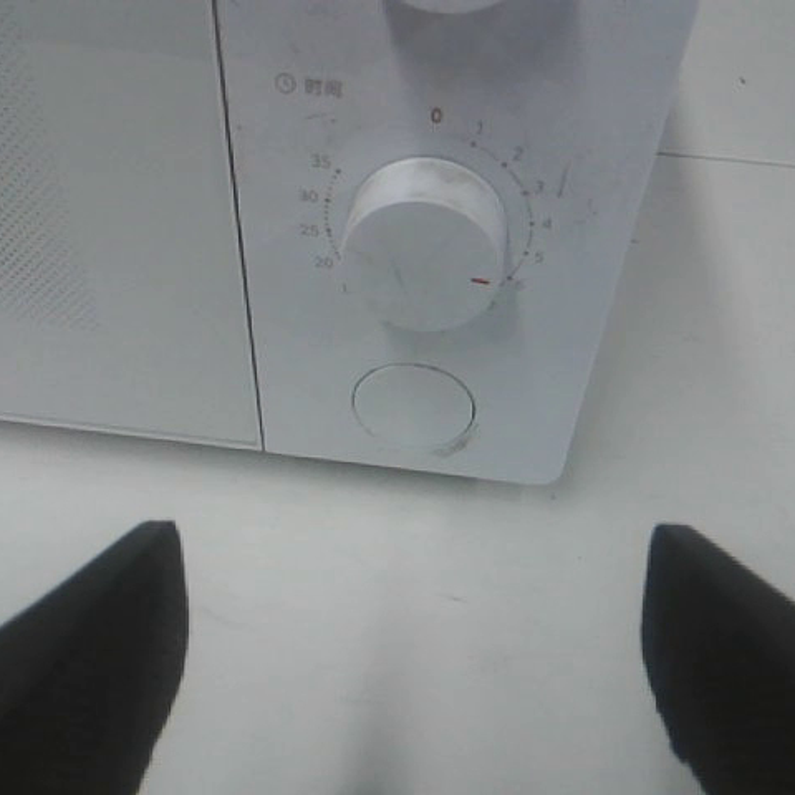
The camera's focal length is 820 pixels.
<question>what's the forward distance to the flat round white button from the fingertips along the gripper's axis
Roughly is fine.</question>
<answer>I'd say 0.12 m.</answer>
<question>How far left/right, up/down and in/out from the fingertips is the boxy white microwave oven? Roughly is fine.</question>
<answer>0.04 m to the right, 0.05 m up and 0.08 m forward from the fingertips.</answer>
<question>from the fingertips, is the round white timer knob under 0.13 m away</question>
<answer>Yes</answer>
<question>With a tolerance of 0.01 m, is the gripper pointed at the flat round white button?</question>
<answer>No</answer>
